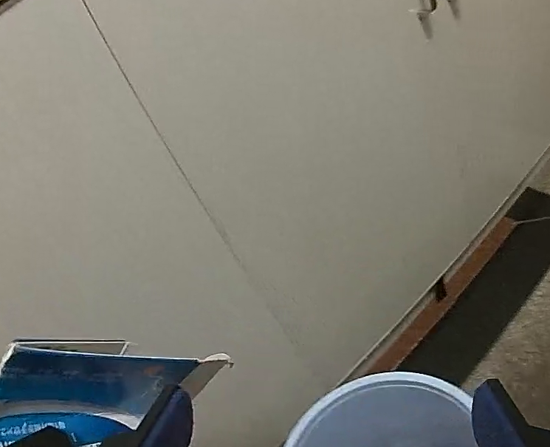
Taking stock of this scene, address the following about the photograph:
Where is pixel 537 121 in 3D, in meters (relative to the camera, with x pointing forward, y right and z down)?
(0.809, 0.530, -0.223)

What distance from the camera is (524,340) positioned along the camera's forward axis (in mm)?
694

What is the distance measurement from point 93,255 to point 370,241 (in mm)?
374

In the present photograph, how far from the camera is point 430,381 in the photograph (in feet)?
1.50

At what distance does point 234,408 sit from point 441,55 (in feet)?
1.79

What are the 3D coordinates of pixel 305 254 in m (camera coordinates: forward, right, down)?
(0.543, 0.036, 0.037)

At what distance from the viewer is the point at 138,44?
0.34m

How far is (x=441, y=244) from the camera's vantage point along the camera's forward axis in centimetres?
73.6

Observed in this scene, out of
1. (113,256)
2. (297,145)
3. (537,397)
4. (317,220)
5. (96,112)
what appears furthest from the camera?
(537,397)

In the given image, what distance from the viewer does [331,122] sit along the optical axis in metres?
0.49

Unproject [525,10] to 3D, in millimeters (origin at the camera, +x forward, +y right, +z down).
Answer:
(639, 414, -382)

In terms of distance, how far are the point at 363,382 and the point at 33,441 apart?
1.353ft

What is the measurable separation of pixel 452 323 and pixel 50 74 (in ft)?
2.47

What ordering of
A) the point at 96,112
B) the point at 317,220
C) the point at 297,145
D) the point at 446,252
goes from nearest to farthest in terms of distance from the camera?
the point at 96,112 < the point at 297,145 < the point at 317,220 < the point at 446,252

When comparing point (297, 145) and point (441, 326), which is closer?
point (297, 145)

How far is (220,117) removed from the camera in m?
0.41

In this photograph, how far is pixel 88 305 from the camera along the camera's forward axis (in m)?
0.39

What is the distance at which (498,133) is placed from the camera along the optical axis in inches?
28.54

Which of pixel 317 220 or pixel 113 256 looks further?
pixel 317 220

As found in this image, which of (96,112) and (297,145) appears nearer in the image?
(96,112)

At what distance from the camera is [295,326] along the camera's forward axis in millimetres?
583

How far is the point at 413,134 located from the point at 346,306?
0.26 meters

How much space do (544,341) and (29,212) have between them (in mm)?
780
